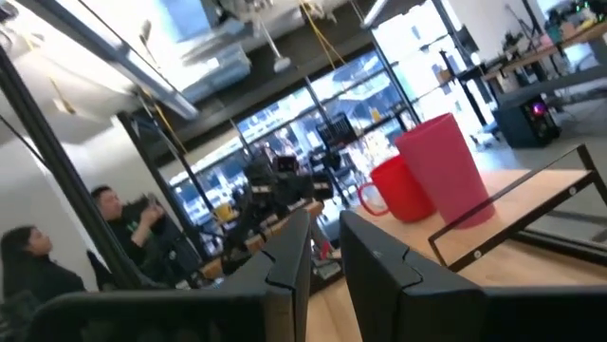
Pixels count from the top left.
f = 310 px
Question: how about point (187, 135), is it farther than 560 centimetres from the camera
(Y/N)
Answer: N.

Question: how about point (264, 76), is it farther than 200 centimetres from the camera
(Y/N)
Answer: Y.

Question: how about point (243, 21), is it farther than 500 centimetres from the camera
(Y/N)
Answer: N.

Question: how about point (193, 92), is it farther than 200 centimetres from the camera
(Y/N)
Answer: Y.

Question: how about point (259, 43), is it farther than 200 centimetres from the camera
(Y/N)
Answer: Y.

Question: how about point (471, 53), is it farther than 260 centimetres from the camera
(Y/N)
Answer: Y.

